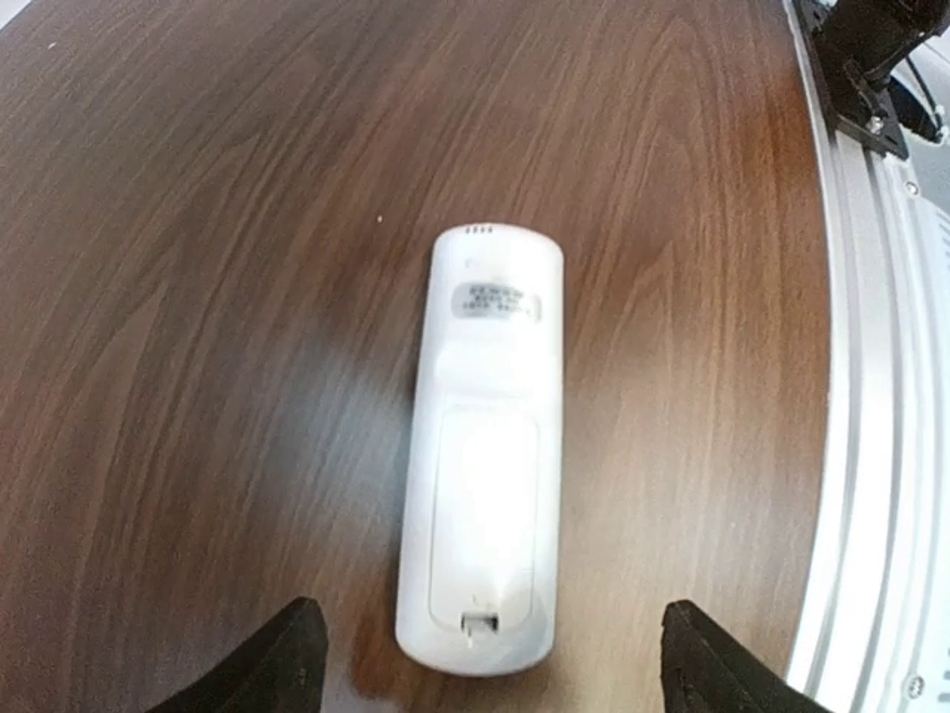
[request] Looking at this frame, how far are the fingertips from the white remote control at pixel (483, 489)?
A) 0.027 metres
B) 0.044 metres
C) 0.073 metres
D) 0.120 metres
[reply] B
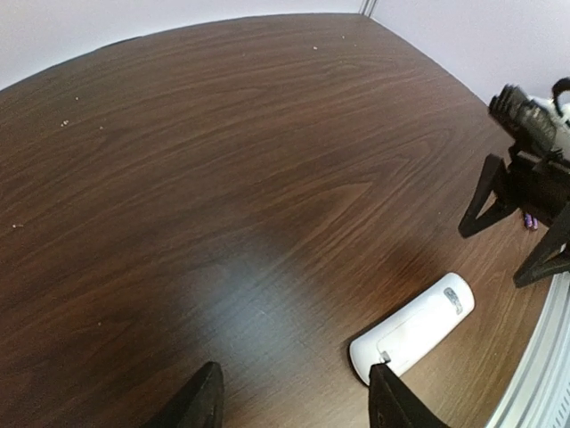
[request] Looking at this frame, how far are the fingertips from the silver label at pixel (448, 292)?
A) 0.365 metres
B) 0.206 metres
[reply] B
